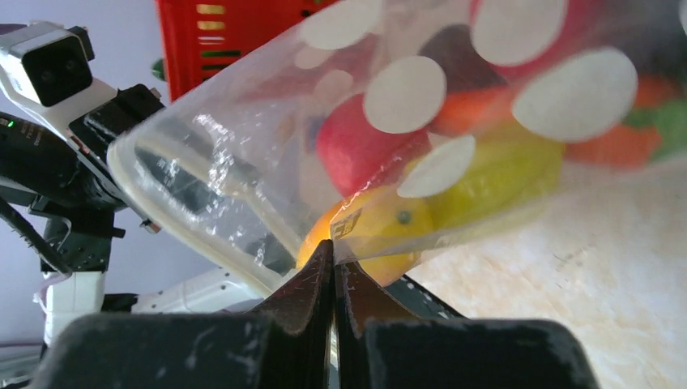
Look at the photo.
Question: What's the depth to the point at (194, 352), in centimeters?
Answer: 3 cm

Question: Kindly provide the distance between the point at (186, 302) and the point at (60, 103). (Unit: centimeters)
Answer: 35 cm

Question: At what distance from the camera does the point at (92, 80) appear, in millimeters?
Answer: 261 mm

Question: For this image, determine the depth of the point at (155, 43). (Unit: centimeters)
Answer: 68 cm

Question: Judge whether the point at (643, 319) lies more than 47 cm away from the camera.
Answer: No

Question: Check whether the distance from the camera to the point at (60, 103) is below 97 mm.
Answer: No

